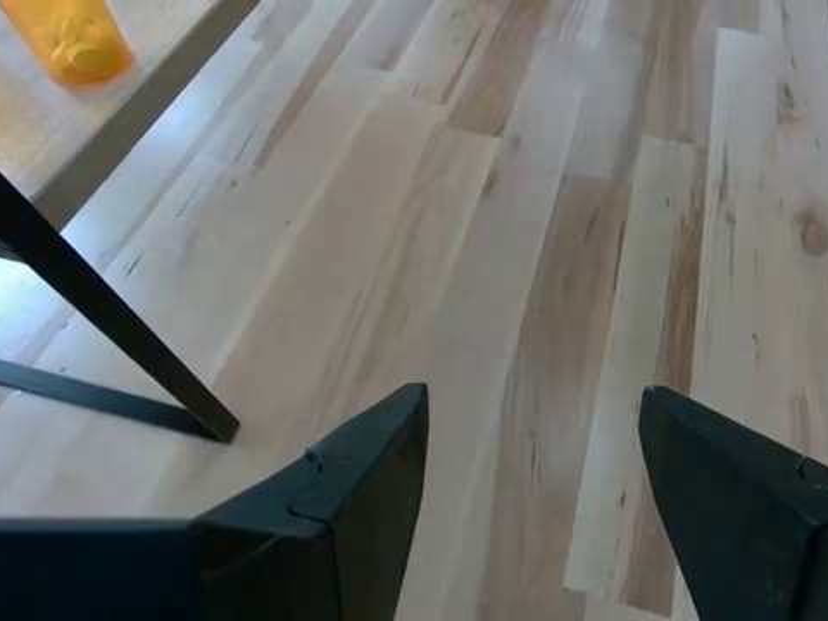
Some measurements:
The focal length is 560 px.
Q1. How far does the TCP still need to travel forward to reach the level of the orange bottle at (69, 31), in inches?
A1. 2.8 inches forward.

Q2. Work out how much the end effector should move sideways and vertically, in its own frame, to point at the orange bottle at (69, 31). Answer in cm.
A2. The gripper should go 12.5 centimeters to the left and 7.6 centimeters up.

